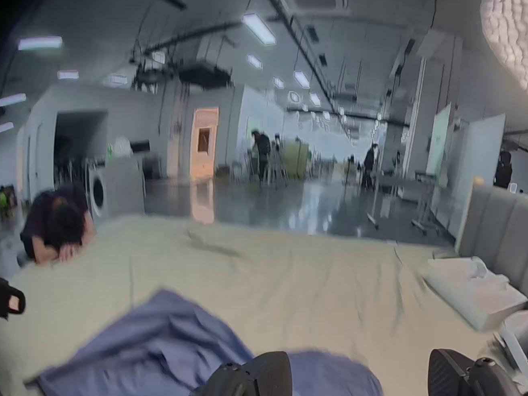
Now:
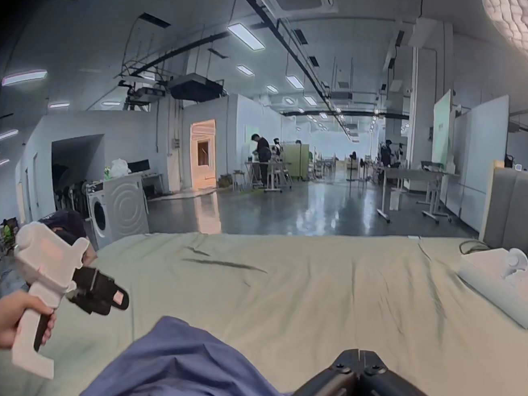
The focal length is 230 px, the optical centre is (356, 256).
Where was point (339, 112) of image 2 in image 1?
[342, 114]
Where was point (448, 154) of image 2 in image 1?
[442, 167]
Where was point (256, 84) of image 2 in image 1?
[263, 77]
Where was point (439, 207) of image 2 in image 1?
[429, 218]
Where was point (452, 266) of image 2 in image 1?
[420, 270]
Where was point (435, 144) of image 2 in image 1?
[431, 155]
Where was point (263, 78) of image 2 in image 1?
[271, 72]
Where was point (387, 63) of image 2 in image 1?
[394, 70]
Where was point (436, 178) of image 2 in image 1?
[428, 189]
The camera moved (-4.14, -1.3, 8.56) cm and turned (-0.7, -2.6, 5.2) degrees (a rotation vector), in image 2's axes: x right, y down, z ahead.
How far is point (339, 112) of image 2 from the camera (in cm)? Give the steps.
Match in image 1: (342, 114)
Lens distortion: too large to triangulate
Depth by eye ~ 621.6 cm
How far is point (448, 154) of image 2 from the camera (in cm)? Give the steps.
Match in image 1: (442, 167)
Lens distortion: too large to triangulate
Depth by eye ~ 335.6 cm
